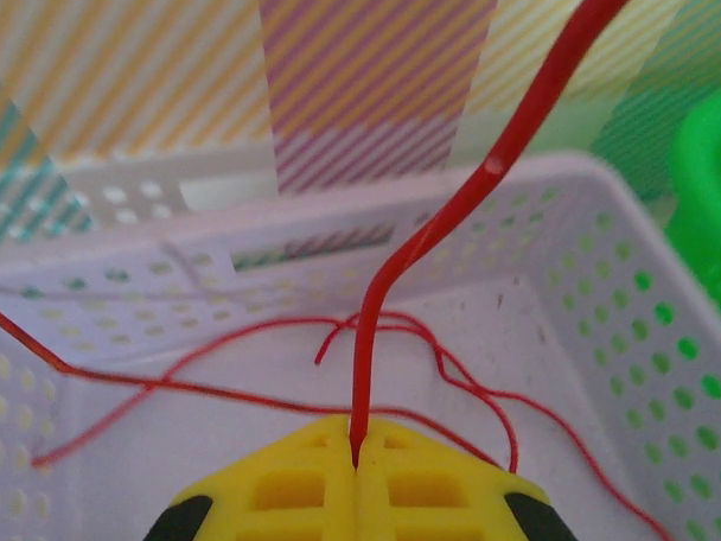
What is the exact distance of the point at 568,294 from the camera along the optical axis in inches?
8.80

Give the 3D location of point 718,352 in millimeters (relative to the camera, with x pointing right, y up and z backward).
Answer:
(122, -28, -159)

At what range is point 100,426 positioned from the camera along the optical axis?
7.84 inches

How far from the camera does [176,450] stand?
7.81 inches

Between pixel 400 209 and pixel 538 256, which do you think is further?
pixel 538 256

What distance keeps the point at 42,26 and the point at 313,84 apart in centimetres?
8.9

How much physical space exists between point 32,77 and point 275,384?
151mm

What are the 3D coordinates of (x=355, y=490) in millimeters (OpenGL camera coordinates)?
(-1, -31, -65)

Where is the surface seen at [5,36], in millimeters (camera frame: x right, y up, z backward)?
(-108, 71, -138)

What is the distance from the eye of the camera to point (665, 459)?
0.608 feet

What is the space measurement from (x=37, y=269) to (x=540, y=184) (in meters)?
0.191

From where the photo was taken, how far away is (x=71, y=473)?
190mm

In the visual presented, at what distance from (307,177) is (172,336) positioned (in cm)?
9.7

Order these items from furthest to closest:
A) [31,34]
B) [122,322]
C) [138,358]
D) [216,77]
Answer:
[138,358] → [122,322] → [216,77] → [31,34]

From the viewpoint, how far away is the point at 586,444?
21.3 cm

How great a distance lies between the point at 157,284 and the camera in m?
0.178

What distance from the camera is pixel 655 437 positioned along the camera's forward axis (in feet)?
0.619

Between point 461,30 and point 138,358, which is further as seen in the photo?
point 138,358

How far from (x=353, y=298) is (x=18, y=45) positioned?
159mm

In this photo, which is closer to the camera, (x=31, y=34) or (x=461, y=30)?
(x=31, y=34)

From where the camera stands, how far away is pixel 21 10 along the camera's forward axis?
5.26 inches

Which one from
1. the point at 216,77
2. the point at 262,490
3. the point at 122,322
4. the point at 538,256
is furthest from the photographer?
the point at 538,256

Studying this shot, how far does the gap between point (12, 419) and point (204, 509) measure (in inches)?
6.33
